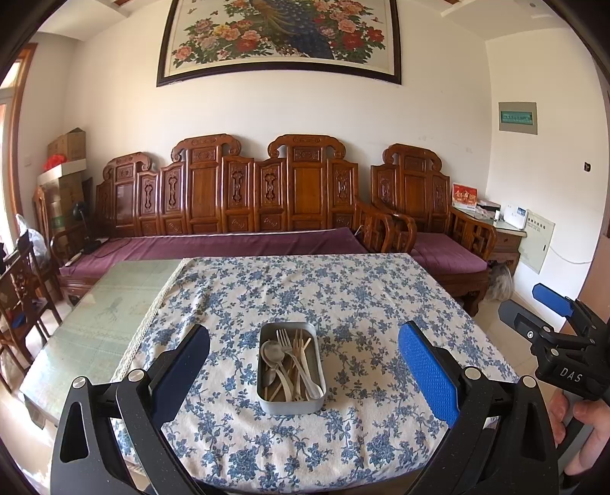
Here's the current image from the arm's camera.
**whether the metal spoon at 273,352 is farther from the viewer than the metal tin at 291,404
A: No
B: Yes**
B: Yes

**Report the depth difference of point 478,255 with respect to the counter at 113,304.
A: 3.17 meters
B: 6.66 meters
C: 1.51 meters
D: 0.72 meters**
D: 0.72 meters

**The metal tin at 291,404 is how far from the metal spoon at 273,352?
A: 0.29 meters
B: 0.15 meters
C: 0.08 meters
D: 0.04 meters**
B: 0.15 meters

